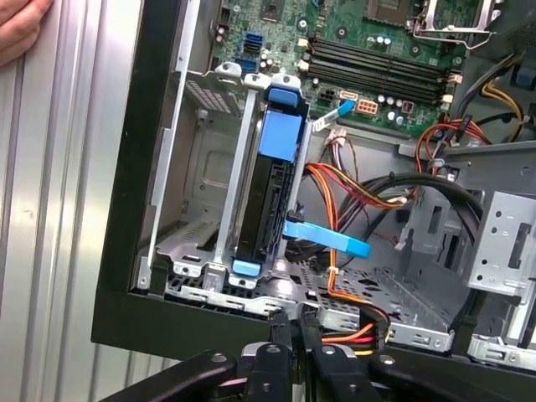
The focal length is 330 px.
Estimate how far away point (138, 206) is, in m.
0.187
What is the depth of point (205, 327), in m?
0.196
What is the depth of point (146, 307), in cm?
19.4
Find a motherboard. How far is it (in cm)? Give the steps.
Position in the image: (377, 59)
Edges: (215, 29), (461, 77)
Apparent span = √((461 − 215)² + (77 − 29)²) = 251 px
Physical span ≈ 24.3 cm
Distance from the camera = focal length × physical span ÷ apparent span = 330 × 24.3 ÷ 251 = 31.9 cm
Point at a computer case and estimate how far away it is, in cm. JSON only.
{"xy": [117, 276], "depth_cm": 19.2}
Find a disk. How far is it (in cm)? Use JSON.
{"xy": [267, 197], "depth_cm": 20.8}
